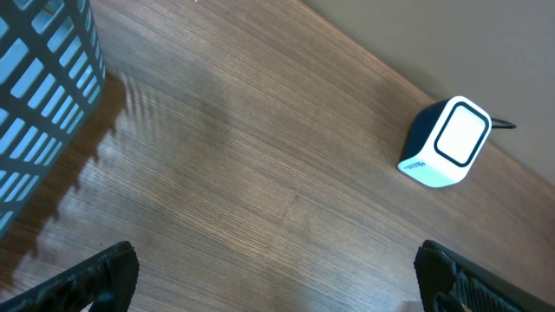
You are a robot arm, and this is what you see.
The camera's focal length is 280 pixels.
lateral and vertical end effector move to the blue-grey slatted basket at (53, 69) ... left by 0.16 meters and up by 0.04 meters
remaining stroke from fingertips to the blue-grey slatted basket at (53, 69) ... 0.14 meters
